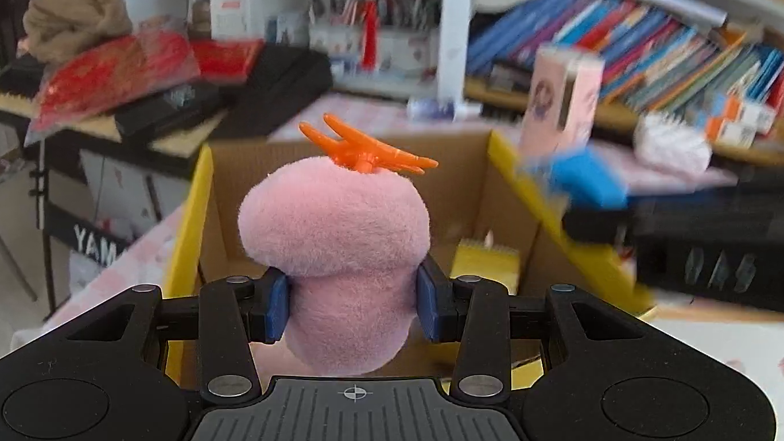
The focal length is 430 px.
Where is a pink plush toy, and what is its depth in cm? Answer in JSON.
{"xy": [341, 223], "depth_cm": 11.2}
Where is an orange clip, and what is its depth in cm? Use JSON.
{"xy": [360, 153], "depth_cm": 13.3}
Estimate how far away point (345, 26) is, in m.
0.853
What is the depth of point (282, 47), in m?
0.766
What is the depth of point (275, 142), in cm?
32.3
